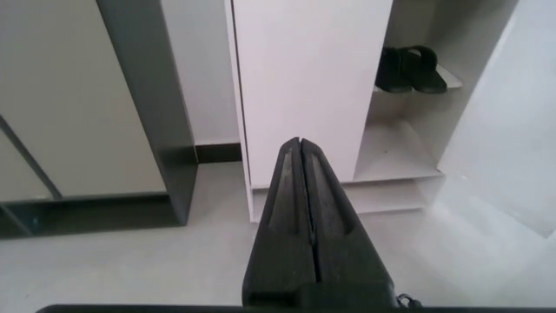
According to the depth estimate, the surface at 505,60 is 529 millimetres from the camera.
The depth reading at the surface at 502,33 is 529 millimetres.
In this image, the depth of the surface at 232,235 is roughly 786 millimetres.
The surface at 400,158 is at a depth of 783 millimetres.
